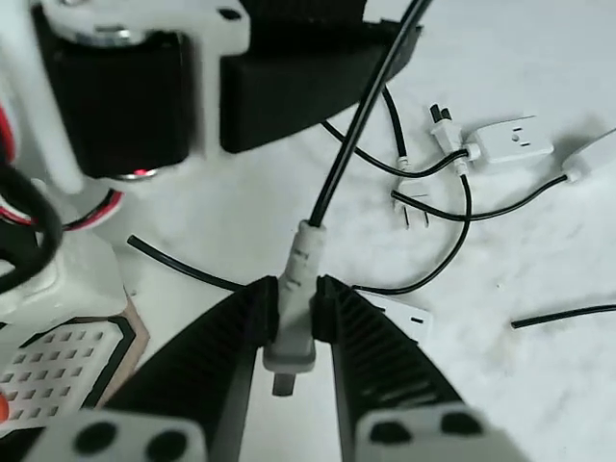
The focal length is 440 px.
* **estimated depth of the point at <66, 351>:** 23 centimetres
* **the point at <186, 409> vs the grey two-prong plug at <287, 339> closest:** The point at <186, 409>
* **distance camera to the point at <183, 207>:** 28 centimetres
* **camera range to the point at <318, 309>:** 13 centimetres
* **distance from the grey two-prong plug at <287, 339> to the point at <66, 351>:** 16 centimetres
